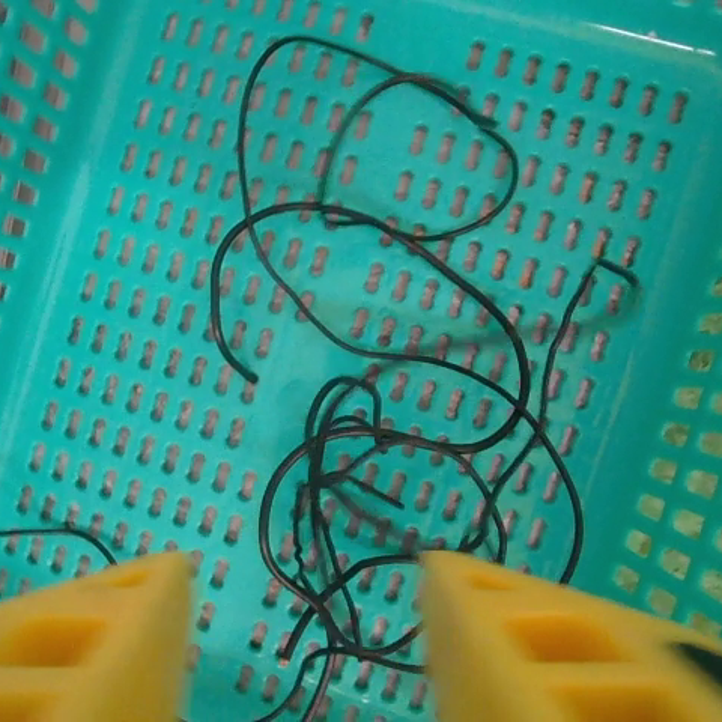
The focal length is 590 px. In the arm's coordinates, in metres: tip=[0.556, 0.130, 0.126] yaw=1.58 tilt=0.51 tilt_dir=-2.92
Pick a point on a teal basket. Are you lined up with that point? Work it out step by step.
Teal basket: pixel (24, 202)
Spot straight below the gripper: (341, 488)
Error right in the image ≈ -0.097 m
Error up in the image ≈ 0.090 m
Image right, in the arm's axes = (cos(yaw), sin(yaw)) = (cos(1.58), sin(1.58)) = (-0.009, 1.000)
Image up, in the arm's axes = (-sin(yaw), cos(yaw)) = (-1.000, -0.009)
Move = error right × image right + error up × image up = -0.097 × (-0.009, 1.000) + 0.090 × (-1.000, -0.009) = (-0.089, -0.098) m
Goal = tip + move = (0.556, 0.130) + (-0.089, -0.098) = (0.467, 0.032) m
Distance to move = √((-0.089)² + (-0.098)²) = 0.132 m
Lined up (within 0.02 m)? 0.132 ≥ 0.02, so no
